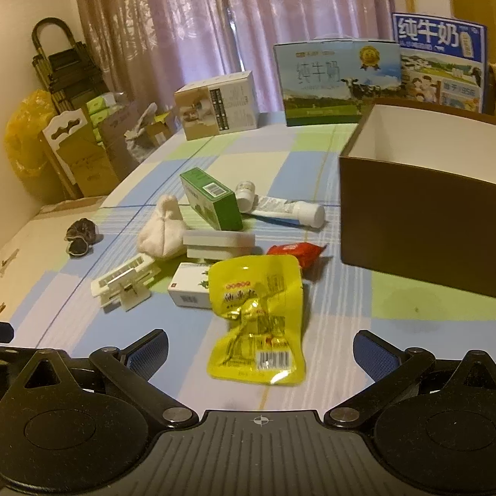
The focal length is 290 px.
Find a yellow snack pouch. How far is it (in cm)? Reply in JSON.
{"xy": [256, 292], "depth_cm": 23.5}
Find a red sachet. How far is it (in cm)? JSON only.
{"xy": [306, 252], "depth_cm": 27.7}
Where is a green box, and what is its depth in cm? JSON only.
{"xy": [213, 200], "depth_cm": 32.4}
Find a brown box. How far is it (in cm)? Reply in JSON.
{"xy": [453, 197], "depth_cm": 18.1}
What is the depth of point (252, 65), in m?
1.305
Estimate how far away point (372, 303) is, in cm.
24.9
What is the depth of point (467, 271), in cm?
21.7
